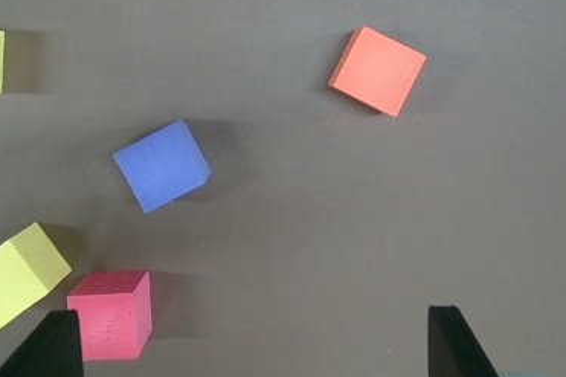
- Is the red block at pixel (110,316) left or right of the robot hand?
- left
- What's the remaining forward stroke to the red block at pixel (110,316)? A rough figure will do.
- 35 centimetres
